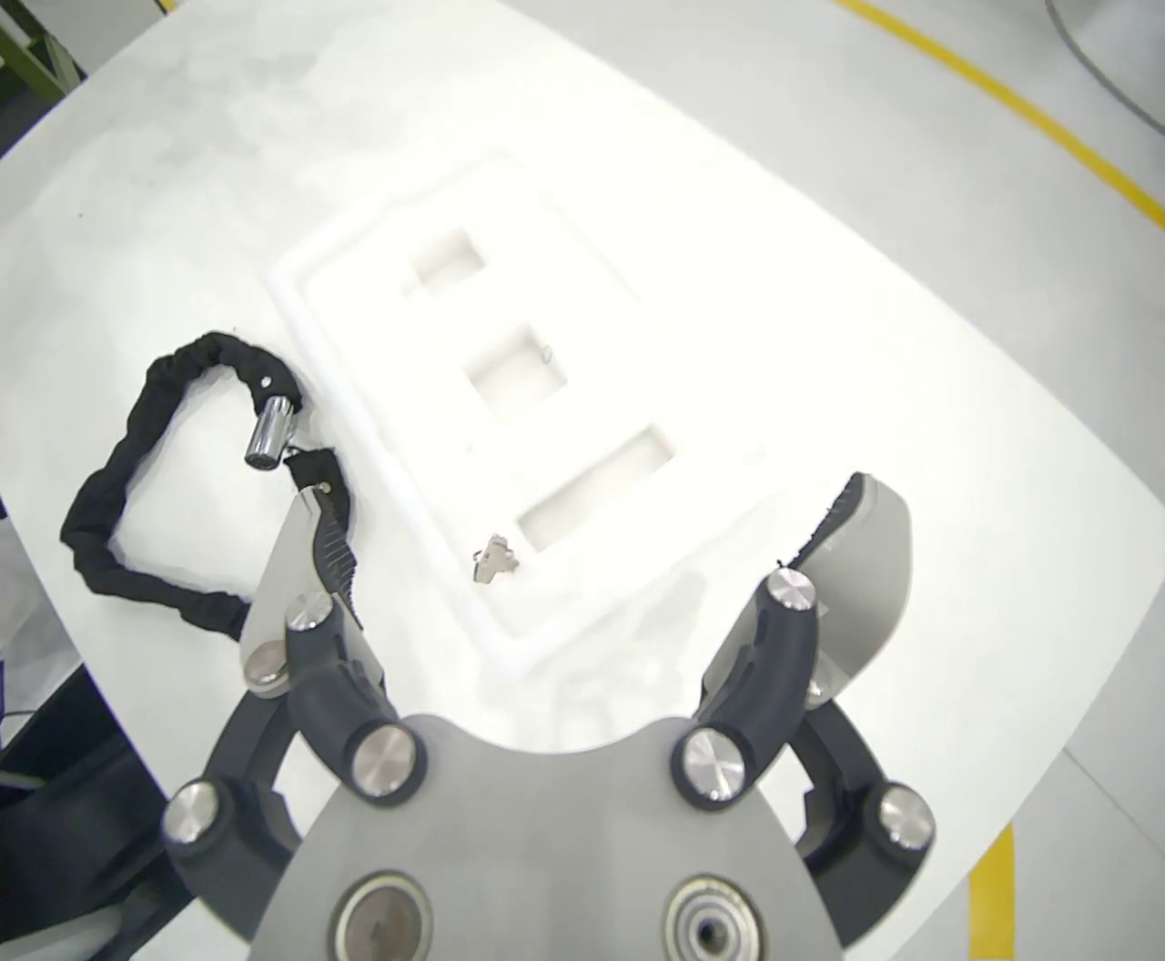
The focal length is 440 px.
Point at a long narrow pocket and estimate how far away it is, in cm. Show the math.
Pixel: (594, 490)
Endpoints: (527, 538), (663, 441)
Span in the image = √((663 − 527)² + (538 − 441)²) = 167 px
Physical span ≈ 9.5 cm
Depth = focal length × physical span ÷ span in the image = 440 × 9.5 ÷ 167 = 25.0 cm
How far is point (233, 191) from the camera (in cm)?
34.5
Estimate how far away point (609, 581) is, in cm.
23.5
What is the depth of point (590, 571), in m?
0.238
